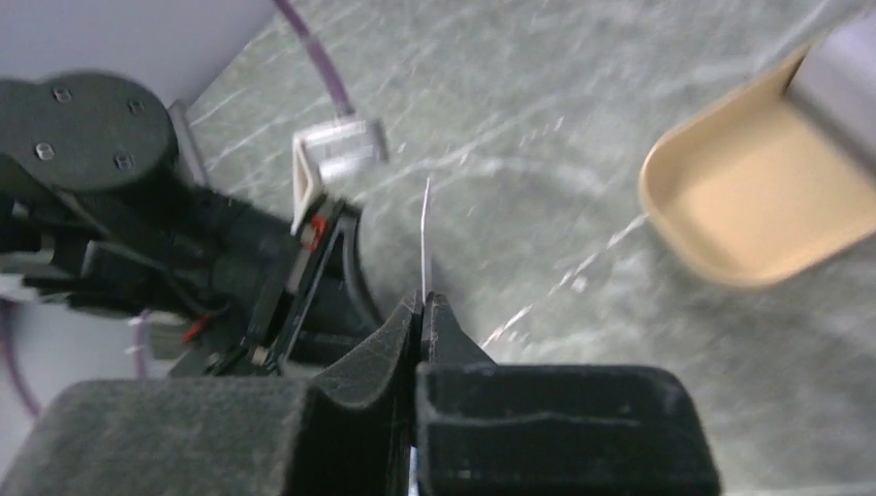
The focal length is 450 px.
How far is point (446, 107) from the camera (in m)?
0.405
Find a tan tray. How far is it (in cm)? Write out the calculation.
Position in the image: (758, 196)
Endpoints: (712, 107), (800, 270)
Size in the image = sqrt((800 - 712)^2 + (270 - 107)^2) = 185 px
Actual size ≈ 10.6 cm
Distance from the camera = focal length * actual size / size in the image = 450 * 10.6 / 185 = 25.8 cm
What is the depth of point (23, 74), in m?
0.498
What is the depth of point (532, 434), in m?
0.031
